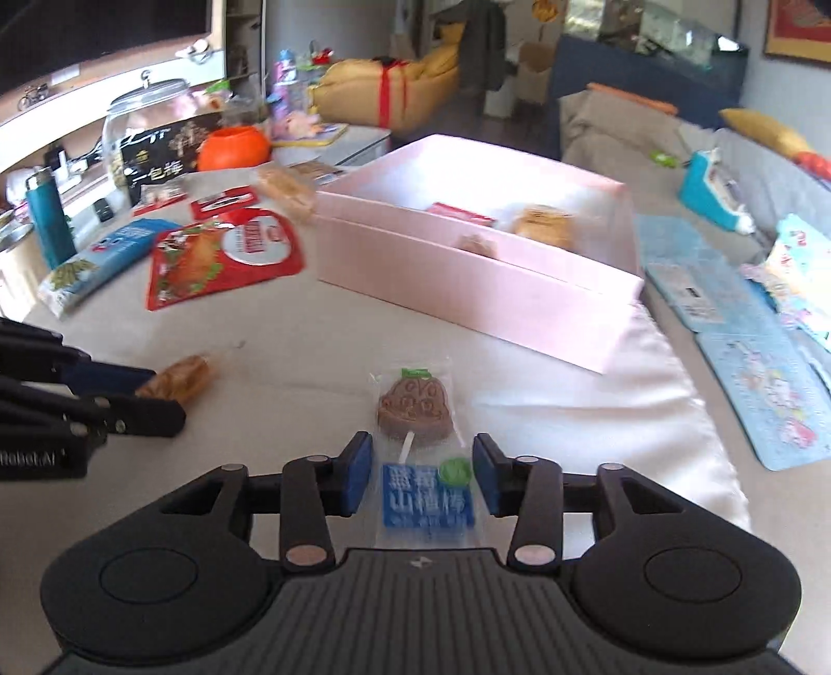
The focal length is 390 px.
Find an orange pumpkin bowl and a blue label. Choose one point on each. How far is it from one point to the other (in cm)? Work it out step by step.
Orange pumpkin bowl: pixel (238, 146), depth ≈ 57.9 cm
Blue label: pixel (416, 500), depth ≈ 14.6 cm
Offset across the image ≈ 54.5 cm
Depth offset = 57.9 − 14.6 = 43.3 cm
Total distance = √(offset across the image² + depth offset²) = √(54.5² + 43.3²) = 69.6 cm
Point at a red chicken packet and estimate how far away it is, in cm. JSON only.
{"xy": [246, 247], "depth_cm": 26.2}
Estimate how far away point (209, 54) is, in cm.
154.1
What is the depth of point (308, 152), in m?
0.876
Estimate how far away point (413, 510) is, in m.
0.143
